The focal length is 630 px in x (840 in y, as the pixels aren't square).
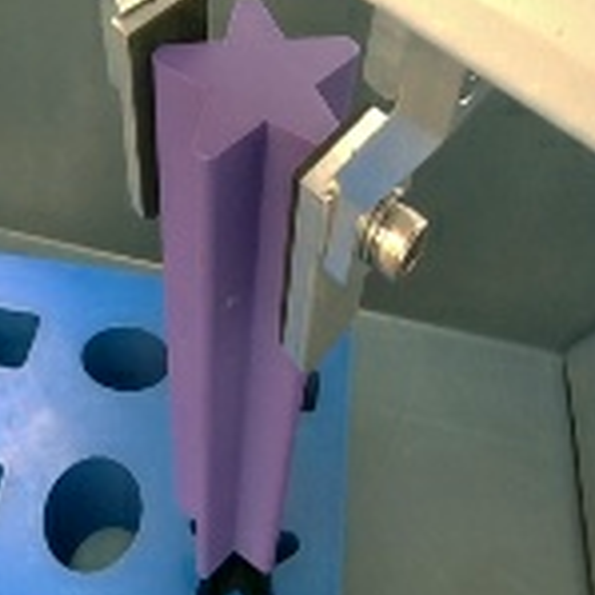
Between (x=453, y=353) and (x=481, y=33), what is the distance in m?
0.327

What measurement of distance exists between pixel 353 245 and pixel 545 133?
0.269 m

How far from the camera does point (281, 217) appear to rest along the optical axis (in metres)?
0.135

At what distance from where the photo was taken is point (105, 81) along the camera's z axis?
0.362 metres

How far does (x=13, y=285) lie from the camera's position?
32.2 centimetres

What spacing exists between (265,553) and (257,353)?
7.4cm

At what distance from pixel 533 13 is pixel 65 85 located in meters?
0.343

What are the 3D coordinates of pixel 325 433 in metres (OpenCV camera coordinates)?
(0.012, 0.048, 0.291)

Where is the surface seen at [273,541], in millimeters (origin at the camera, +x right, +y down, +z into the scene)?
(-8, 62, 209)

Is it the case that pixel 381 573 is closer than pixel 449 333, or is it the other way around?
pixel 381 573

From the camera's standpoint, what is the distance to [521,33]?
7.4 centimetres

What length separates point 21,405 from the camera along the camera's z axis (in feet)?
0.923

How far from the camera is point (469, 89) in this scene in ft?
0.314

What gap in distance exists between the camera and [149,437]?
27.9 centimetres

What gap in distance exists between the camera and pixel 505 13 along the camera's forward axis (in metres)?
0.074

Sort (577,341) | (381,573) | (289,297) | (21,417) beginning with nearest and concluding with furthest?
(289,297) < (21,417) < (381,573) < (577,341)

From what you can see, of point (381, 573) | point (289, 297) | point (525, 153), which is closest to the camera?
point (289, 297)

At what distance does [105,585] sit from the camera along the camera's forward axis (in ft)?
0.786

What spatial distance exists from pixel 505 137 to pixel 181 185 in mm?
256

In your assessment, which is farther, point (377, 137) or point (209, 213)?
point (209, 213)

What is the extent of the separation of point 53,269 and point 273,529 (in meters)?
0.191

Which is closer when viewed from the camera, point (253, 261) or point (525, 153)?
point (253, 261)

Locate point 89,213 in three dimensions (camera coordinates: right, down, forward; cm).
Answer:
(-13.6, -4.2, 39.9)
